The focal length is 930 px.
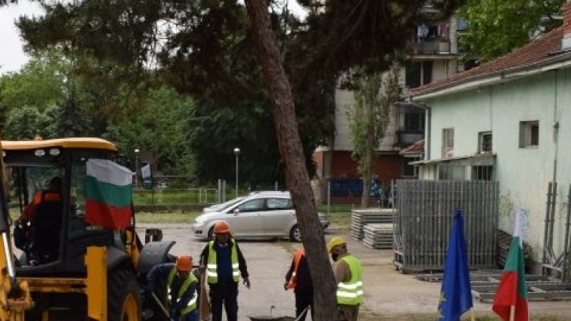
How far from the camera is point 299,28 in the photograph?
1206 cm

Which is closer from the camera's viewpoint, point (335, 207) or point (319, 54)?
point (319, 54)

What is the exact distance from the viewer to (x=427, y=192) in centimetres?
2288

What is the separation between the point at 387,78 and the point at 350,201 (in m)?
11.5

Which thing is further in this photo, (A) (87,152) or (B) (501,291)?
(A) (87,152)

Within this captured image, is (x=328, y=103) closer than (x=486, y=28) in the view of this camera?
Yes

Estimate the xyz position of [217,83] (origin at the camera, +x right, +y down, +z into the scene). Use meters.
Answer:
(-0.84, -0.96, 11.70)

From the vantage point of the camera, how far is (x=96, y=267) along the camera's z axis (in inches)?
410

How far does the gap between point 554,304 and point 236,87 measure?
29.9 feet

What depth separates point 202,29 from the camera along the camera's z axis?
33.8 ft

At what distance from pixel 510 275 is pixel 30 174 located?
6.27 metres

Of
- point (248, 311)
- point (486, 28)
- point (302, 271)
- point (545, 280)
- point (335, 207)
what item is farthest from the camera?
point (335, 207)

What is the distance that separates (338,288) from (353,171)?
49.5 meters

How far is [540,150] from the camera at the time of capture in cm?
2196

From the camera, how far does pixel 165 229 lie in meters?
37.3

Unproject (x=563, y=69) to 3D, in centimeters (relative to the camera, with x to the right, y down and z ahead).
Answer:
(614, -200, 2078)

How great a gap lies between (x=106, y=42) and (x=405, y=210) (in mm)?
14995

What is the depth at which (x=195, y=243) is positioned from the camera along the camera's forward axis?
30947 millimetres

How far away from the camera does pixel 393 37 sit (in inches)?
501

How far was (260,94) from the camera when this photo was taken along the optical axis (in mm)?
12287

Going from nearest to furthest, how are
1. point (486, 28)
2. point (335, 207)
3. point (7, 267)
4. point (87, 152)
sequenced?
point (7, 267) → point (87, 152) → point (486, 28) → point (335, 207)

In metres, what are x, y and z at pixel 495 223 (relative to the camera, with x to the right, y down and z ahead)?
(5.27, 1.60, 23.49)

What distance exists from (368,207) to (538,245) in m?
29.3
